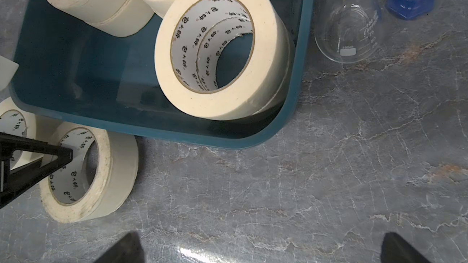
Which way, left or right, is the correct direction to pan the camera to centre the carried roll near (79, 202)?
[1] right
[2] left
2
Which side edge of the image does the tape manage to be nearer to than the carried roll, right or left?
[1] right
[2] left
1
